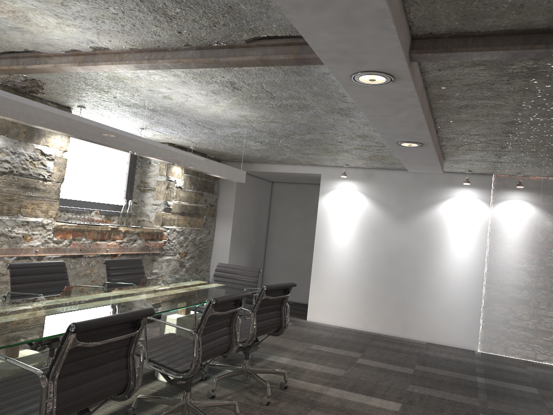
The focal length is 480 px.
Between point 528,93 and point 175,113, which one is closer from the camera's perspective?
point 528,93

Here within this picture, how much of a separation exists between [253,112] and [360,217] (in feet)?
9.87

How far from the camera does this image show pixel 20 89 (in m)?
3.97

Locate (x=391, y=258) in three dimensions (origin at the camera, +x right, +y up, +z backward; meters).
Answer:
(1.50, -0.66, -6.22)

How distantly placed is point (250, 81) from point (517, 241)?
1.79m

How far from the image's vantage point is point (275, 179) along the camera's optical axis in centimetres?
800

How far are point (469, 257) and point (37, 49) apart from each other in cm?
510

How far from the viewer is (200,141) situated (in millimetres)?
5611

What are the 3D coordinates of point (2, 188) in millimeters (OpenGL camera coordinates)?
(-2221, 151, -3888)

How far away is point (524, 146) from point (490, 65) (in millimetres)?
454

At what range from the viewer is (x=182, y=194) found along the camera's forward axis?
20.7ft

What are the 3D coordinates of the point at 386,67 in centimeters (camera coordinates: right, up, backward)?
(49, 62, -213)

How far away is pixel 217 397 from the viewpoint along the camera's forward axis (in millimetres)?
3401

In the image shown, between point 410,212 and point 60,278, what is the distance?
14.0 ft

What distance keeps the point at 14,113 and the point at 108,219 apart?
11.6 feet

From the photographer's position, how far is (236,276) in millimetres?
4592

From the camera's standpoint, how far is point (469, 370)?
484 cm

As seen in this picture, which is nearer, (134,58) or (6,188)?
(134,58)

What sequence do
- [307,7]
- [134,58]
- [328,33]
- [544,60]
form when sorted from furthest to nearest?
[134,58] > [544,60] > [328,33] > [307,7]

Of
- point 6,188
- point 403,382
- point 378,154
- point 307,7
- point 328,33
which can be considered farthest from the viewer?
point 378,154

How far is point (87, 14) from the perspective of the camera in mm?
2232

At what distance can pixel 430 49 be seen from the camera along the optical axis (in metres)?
2.05

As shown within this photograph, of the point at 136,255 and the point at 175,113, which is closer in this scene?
the point at 175,113
